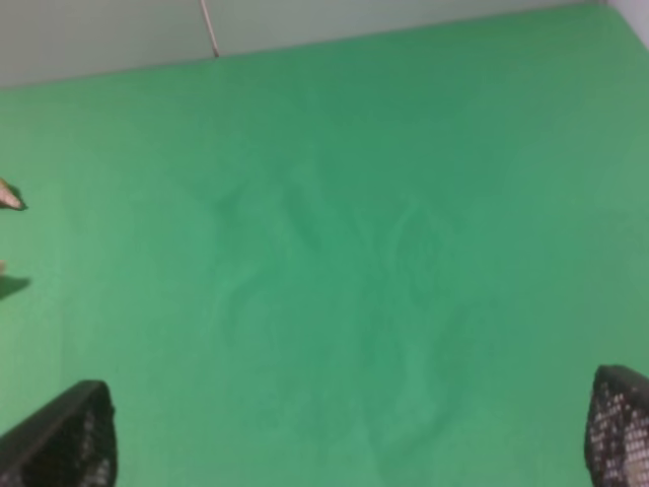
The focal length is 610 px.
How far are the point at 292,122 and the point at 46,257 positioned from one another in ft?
0.794

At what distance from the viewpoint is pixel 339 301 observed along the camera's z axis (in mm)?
428

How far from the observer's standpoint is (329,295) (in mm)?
432

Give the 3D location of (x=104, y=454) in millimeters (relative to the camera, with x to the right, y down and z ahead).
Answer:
(-40, 38, 113)

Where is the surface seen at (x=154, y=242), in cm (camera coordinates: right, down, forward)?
(-13.2, -0.4, 48.4)

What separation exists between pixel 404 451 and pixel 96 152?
39.2 cm

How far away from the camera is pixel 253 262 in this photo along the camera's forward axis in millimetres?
461

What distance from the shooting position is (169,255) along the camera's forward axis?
1.555 ft

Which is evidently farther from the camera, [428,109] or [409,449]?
[428,109]

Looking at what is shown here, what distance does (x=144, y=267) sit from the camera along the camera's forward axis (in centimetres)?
46.8

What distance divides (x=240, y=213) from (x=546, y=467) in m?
0.287

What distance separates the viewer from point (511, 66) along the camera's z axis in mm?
592

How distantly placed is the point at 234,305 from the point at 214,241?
6.7 cm

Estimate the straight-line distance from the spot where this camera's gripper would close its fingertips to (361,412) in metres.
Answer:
0.263

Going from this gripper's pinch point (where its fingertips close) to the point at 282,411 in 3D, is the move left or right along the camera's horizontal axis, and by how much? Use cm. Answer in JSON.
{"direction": "left", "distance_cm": 2.9}

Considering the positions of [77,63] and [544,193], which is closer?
[544,193]

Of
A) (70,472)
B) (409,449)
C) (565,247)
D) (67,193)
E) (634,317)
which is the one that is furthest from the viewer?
(67,193)

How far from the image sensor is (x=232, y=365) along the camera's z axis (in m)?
0.403

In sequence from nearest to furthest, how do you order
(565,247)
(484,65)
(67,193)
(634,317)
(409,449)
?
(409,449)
(634,317)
(565,247)
(67,193)
(484,65)

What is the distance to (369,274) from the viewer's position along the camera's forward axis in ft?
1.448

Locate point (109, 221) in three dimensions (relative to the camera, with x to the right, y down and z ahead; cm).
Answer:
(-17.5, -2.2, 50.6)

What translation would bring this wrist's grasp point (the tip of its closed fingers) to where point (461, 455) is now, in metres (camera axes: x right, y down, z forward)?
(0.075, 0.087, 0.230)

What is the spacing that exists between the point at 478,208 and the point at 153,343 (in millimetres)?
260

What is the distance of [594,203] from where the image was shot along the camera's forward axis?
46.5cm

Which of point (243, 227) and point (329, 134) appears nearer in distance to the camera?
point (243, 227)

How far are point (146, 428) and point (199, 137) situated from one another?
285mm

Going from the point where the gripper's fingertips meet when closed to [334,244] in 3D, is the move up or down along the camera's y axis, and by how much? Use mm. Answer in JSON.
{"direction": "up", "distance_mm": 34}
